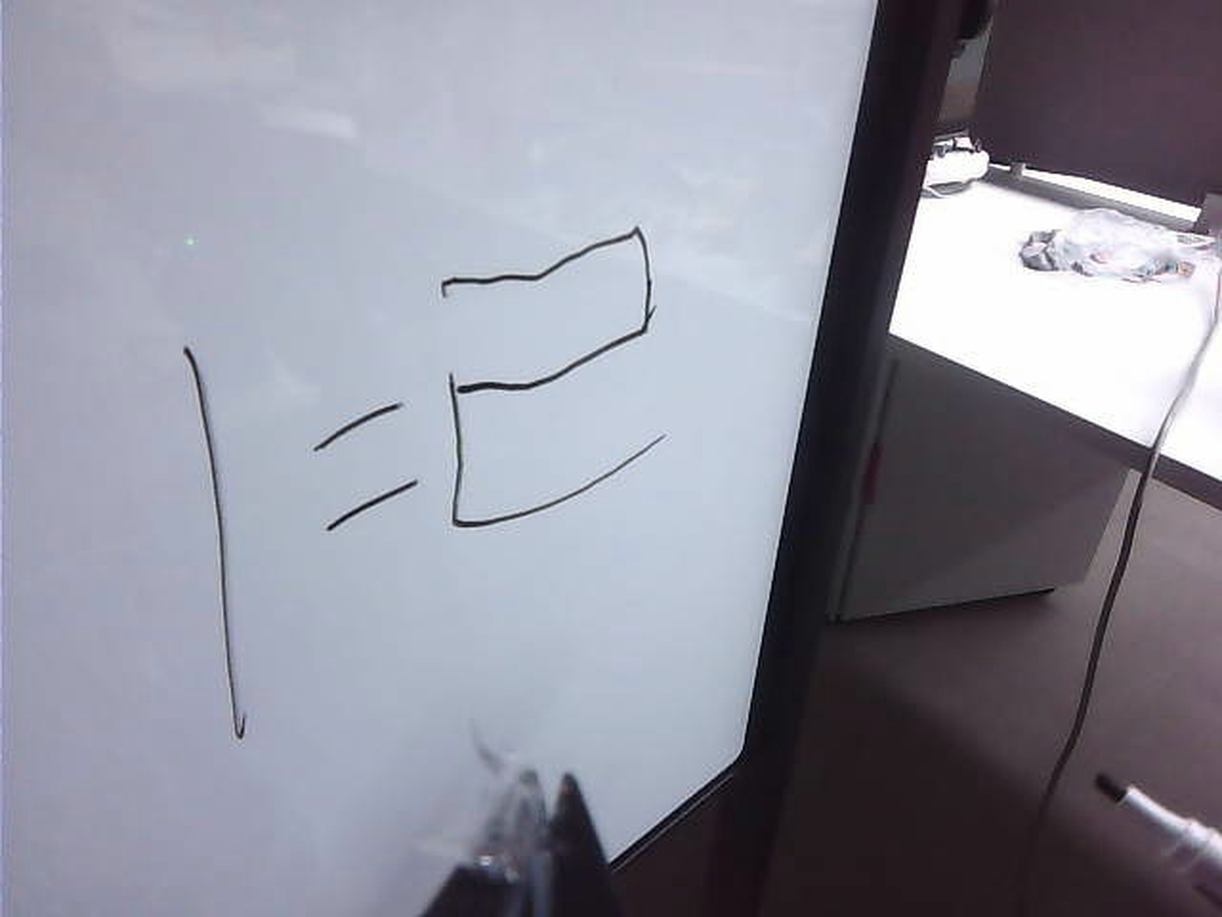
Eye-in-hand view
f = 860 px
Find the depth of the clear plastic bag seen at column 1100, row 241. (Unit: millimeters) Somewhere near 1129 mm.
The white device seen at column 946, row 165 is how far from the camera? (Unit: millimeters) 1373 mm.
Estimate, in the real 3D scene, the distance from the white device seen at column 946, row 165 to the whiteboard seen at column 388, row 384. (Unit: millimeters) Roughly 1338 mm in a straight line.
